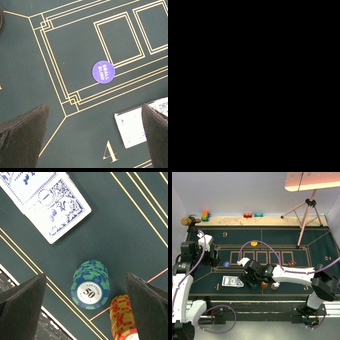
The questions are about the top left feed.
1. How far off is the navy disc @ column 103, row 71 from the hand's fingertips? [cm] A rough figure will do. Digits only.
18
